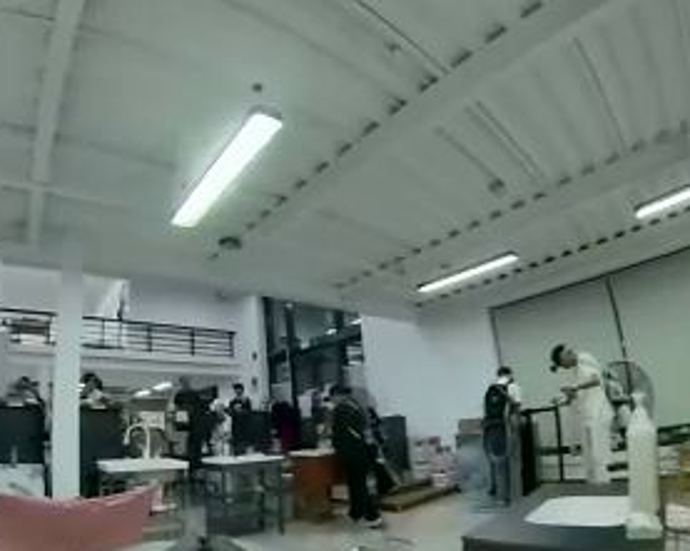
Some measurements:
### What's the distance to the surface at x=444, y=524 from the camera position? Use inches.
135.3 in

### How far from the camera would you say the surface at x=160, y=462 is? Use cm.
275.9 cm

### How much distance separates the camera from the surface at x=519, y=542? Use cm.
79.9 cm

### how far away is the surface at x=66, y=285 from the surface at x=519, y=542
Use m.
3.529 m

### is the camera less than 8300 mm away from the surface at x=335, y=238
Yes

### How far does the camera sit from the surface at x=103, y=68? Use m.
1.671 m

